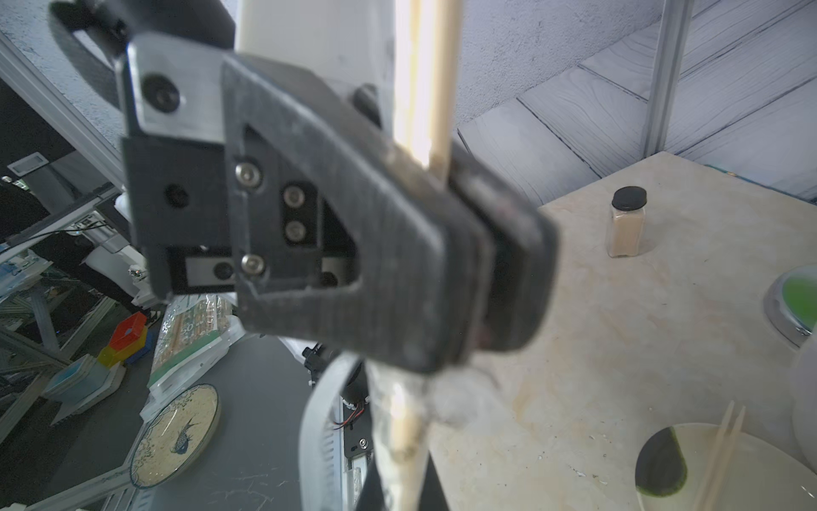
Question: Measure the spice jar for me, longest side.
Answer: 10.8cm

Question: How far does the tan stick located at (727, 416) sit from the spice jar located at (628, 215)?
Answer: 25.7cm

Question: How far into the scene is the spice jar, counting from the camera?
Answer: 43.3cm

